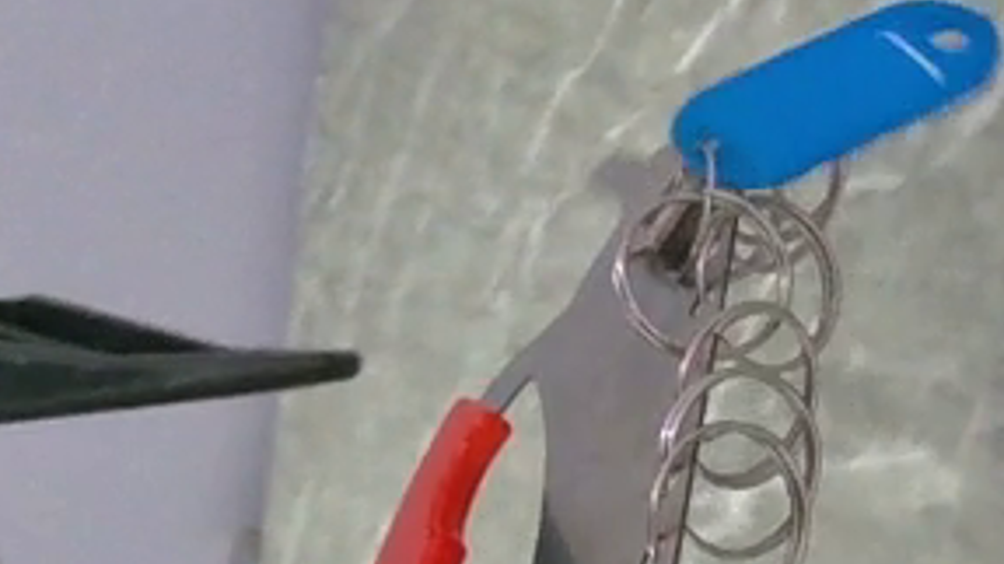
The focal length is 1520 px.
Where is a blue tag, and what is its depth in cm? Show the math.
Location: (876, 75)
Opposite edges: (813, 38), (863, 146)
Size in pixels = √((863 - 813)² + (146 - 38)²) = 119 px
Real size ≈ 1.7 cm
Depth = focal length × real size / size in pixels = 1520 × 1.7 / 119 = 21.7 cm
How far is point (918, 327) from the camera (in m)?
0.372
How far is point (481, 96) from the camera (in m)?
0.568
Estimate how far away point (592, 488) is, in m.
0.184
